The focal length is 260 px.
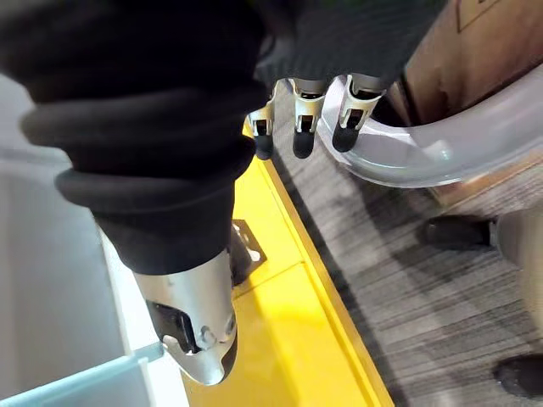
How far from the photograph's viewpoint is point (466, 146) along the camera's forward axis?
112 millimetres

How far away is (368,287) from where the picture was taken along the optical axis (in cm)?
59.9

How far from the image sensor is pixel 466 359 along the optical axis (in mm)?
499

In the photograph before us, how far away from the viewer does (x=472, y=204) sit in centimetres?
50.3

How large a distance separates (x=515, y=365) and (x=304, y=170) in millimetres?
588

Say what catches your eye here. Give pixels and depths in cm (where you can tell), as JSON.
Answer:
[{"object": "grey bin", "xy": [424, 157]}, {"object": "cardboard box", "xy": [501, 43], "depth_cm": 9.5}]

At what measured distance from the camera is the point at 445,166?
0.393ft

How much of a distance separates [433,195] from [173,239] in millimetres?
600

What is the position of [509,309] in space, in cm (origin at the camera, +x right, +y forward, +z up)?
(43.8, 45.9, -17.3)

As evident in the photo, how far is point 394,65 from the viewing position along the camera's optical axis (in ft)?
0.25

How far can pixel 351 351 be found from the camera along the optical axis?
41.6 cm

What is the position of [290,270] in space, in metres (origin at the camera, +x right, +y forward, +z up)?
(0.046, 0.479, -0.105)

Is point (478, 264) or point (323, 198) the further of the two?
point (323, 198)

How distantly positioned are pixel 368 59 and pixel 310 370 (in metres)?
0.47

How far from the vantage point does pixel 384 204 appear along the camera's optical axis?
601mm

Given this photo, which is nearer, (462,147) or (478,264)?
(462,147)

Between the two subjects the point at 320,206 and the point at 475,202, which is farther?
the point at 320,206

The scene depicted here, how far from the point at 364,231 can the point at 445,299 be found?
8.13 inches
